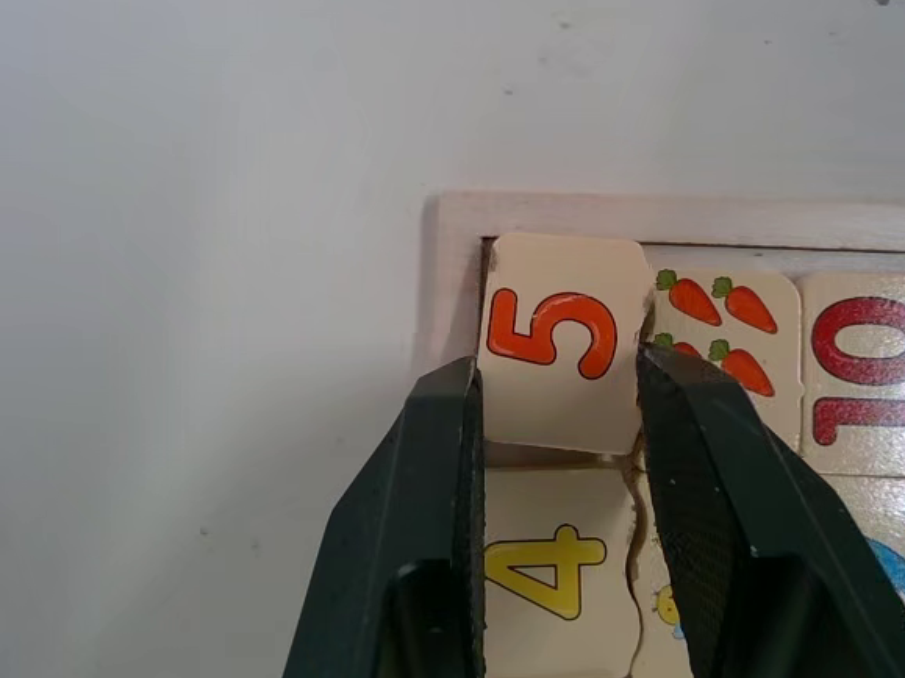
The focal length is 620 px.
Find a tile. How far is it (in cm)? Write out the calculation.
Location: (880, 416)
Endpoints: (879, 274), (879, 474)
Size in the image = 474 − 274 = 200 px
True size ≈ 3.5 cm
Distance = focal length × true size ÷ size in the image = 620 × 3.5 ÷ 200 = 10.8 cm
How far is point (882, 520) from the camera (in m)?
0.11
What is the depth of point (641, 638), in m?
0.11
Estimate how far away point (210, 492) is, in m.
0.11
